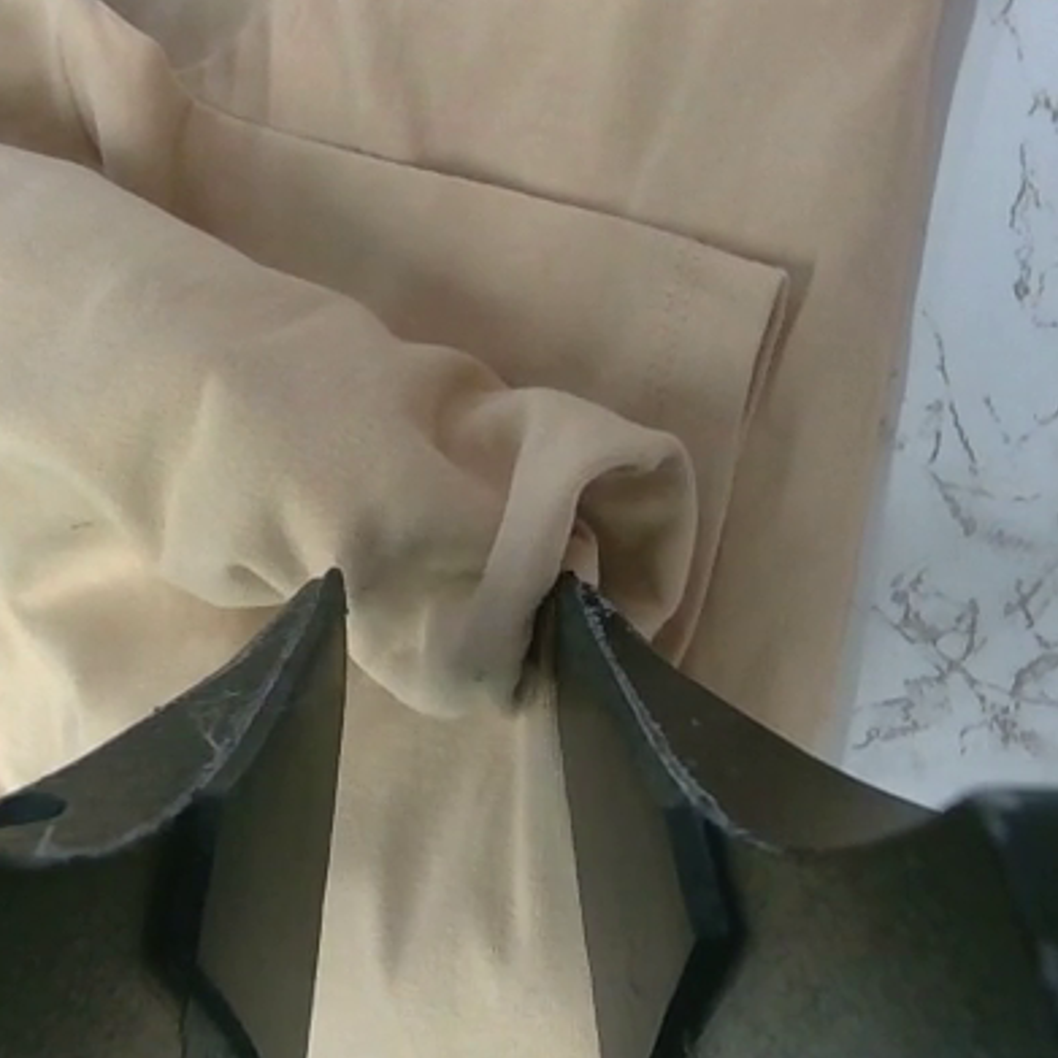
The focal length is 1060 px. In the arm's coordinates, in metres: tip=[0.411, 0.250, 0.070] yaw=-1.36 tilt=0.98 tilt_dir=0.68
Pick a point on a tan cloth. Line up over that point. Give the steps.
Tan cloth: pixel (556, 85)
Where the gripper would land: (457, 605)
Offset right in the picture ≈ -0.007 m (measured in the arm's xy plane; from this camera angle, the point appears right of the landing spot)
Offset up in the picture ≈ 0.086 m
Picture right, in the arm's axes = (cos(yaw), sin(yaw)) = (cos(-1.36), sin(-1.36)) = (0.209, -0.978)
Picture up, in the arm's axes = (-sin(yaw), cos(yaw)) = (0.978, 0.209)
Move = offset right × picture right + offset up × picture up = -0.007 × (0.209, -0.978) + 0.086 × (0.978, 0.209) = (0.083, 0.025) m
Goal = tip + move = (0.411, 0.250) + (0.083, 0.025) = (0.494, 0.275) m
Length of the move = √(0.083² + 0.025²) = 0.087 m
Lined up already (within 0.02 m)? 0.087 ≥ 0.02, so no
